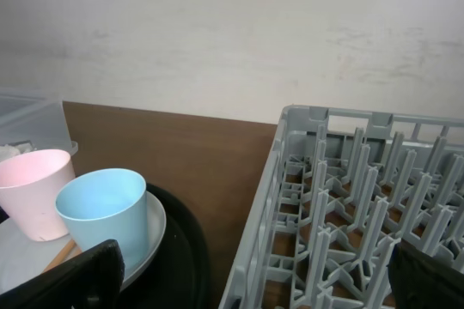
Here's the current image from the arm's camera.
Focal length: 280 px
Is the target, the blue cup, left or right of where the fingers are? Left
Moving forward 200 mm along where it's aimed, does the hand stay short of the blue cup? No
